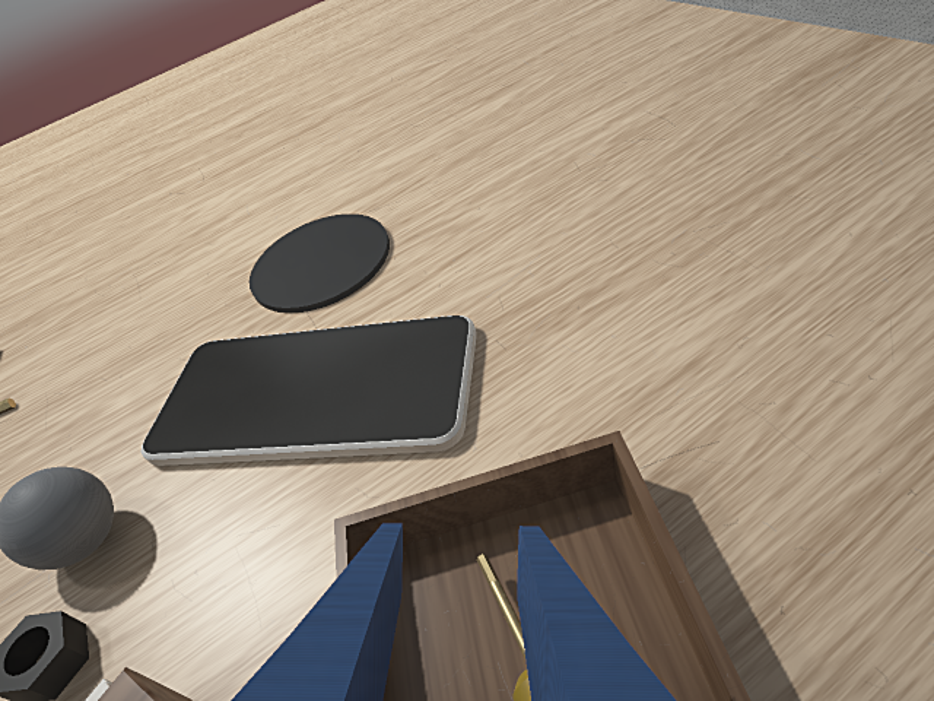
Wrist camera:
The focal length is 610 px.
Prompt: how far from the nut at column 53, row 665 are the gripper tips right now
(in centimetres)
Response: 16.9 cm

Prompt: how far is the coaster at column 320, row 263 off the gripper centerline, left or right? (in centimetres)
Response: Left: 8.3 cm

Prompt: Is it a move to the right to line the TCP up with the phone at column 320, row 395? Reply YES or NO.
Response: NO

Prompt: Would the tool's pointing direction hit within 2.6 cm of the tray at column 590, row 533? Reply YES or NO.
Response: NO

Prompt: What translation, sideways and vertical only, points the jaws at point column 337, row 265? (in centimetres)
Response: Left: 7.2 cm and up: 7.2 cm

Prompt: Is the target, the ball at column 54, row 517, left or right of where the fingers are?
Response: Left

